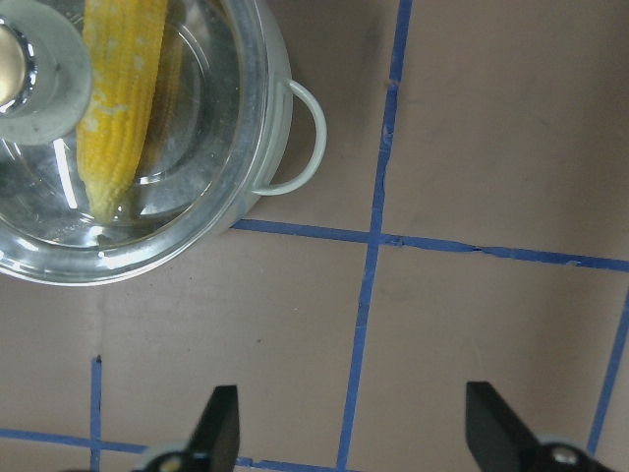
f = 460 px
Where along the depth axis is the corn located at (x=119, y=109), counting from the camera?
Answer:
around 0.30 meters
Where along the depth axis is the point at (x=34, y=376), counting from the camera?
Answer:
around 0.44 meters
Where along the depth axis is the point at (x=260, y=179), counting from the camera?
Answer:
around 0.28 meters
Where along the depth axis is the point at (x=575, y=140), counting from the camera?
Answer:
around 0.38 meters
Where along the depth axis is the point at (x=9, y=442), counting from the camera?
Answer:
around 0.46 meters
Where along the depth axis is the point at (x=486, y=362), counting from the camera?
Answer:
around 0.42 meters
